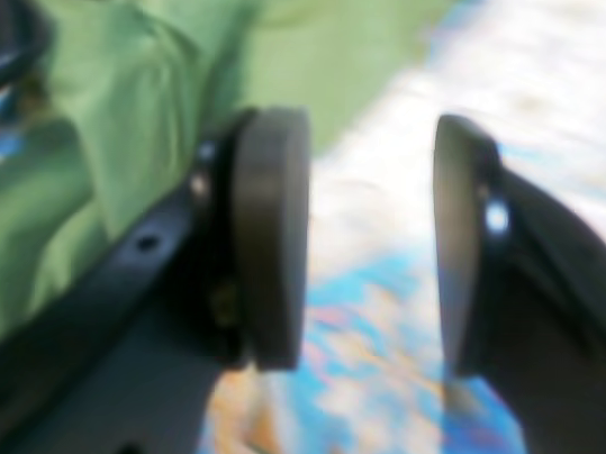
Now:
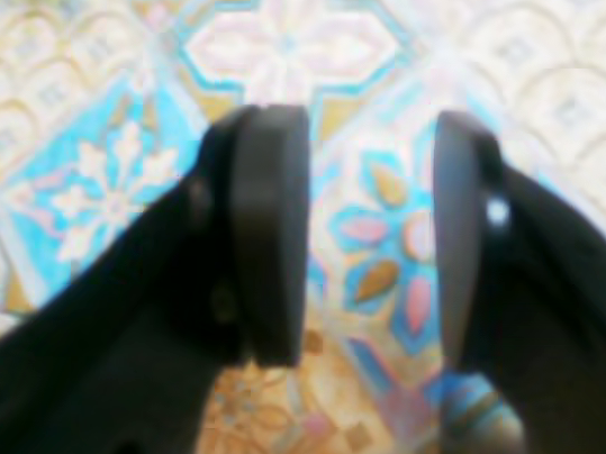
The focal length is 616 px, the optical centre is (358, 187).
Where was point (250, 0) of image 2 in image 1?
out of view
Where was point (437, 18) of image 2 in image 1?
out of view
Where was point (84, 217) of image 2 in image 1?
[368, 371]
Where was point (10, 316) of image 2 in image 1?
[259, 449]
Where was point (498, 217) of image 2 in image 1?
on the gripper
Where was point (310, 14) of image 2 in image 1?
out of view
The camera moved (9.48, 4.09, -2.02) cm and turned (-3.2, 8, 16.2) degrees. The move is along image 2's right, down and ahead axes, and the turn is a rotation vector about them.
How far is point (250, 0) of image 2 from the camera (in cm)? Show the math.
In image 1: out of view, so can't triangulate
Estimated depth: about 23.4 cm
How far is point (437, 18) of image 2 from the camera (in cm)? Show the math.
In image 1: out of view, so can't triangulate
Estimated depth: about 21.1 cm
